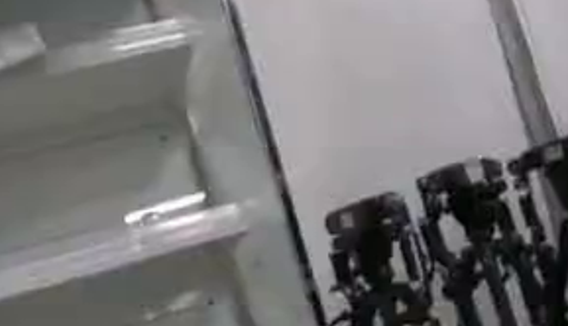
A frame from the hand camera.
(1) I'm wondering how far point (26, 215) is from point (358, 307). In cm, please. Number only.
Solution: 73
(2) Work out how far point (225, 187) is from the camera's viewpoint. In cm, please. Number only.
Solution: 127
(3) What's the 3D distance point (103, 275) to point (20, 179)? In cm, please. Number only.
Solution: 27
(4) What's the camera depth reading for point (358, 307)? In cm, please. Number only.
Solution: 133
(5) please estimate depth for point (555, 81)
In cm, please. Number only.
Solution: 207
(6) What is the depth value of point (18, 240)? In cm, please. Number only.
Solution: 133
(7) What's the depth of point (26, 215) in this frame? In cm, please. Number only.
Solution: 135
